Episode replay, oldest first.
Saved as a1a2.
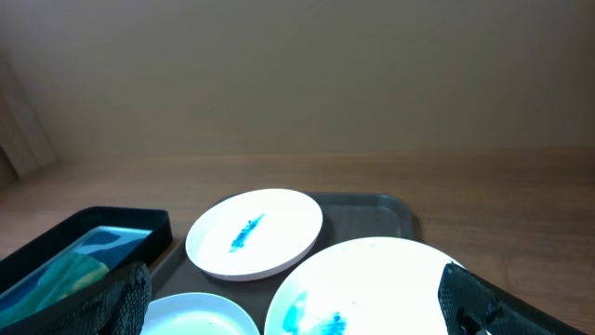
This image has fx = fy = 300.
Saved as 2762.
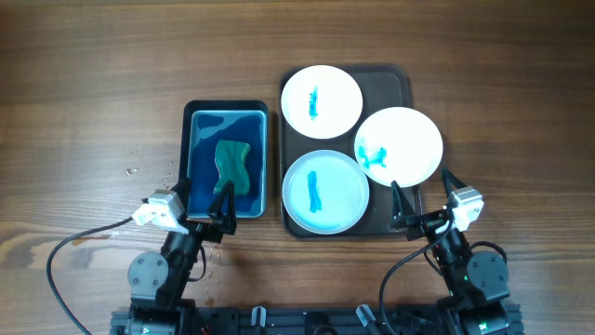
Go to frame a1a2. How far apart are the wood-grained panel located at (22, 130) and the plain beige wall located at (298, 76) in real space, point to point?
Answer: 80.5 cm
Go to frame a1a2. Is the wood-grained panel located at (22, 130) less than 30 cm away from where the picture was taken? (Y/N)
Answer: N
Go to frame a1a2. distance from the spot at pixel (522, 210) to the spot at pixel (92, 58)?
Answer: Around 90.6 cm, point to point.
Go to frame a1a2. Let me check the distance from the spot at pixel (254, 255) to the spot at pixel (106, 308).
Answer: Just about 31.6 cm.
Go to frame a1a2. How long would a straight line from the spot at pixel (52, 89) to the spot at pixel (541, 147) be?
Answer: It's about 113.8 cm.
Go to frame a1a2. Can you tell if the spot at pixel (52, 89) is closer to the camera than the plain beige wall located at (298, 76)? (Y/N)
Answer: N
